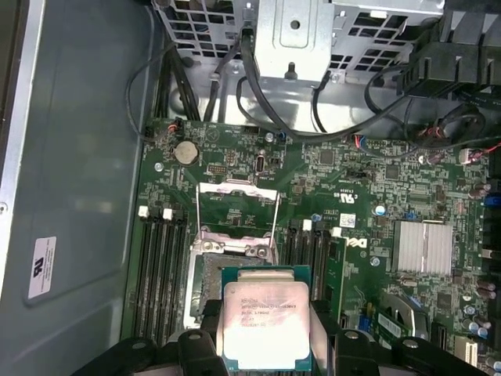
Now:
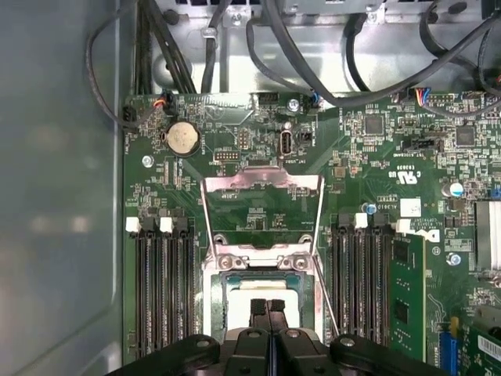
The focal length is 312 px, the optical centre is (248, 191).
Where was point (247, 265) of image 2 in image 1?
[223, 250]
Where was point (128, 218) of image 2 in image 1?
[141, 207]
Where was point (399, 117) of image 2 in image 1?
[345, 154]
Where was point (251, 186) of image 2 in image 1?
[232, 192]
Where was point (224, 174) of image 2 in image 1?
[213, 182]
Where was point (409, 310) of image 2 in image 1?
[333, 292]
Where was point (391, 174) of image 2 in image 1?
[335, 194]
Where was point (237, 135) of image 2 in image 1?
[226, 155]
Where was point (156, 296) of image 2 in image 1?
[154, 266]
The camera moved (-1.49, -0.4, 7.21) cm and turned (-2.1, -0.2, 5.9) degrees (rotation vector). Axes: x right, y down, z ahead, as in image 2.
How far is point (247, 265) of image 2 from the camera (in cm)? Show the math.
In image 1: (223, 250)
Lens distortion: small
Corrected for the turn = (223, 250) rotated by (2.1, 0.2, -5.9) degrees = (230, 240)
Disparity in y = 240 - 265 = -25 px
Pixels from centre = 240 - 191 = 49 px
Depth = (focal length * move down - pixels from centre * move ahead) / disparity = (312 * (-0.4) - 49 * 7.21) / (-25) = (-124.8 - 353.29) / (-25) = -478.09 / (-25) = 19.1 cm
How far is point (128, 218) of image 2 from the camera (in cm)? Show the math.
In image 1: (141, 207)
Lens distortion: small
Corrected for the turn = (141, 207) rotated by (2.1, 0.2, -5.9) degrees = (144, 206)
Disparity in x = 144 - 128 = 16 px
Pixels from centre = 144 - 248 = -104 px
Depth = (focal length * move right - pixels from centre * move ahead) / disparity = (312 * (-1.49) - (-104) * 7.21) / 16 = (-464.88 - (-749.84)) / 16 = 284.96 / 16 = 17.8 cm
